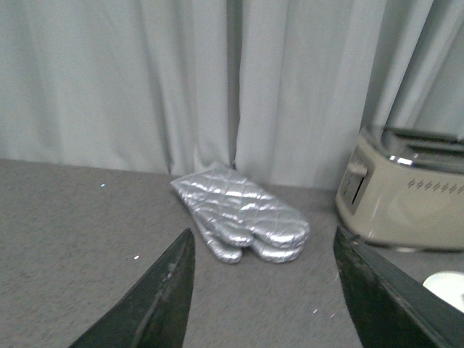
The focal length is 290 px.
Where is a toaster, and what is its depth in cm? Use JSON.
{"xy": [400, 197], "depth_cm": 47.4}
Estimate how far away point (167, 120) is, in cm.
62.5
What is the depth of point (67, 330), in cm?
35.2
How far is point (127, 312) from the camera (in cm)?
6.3
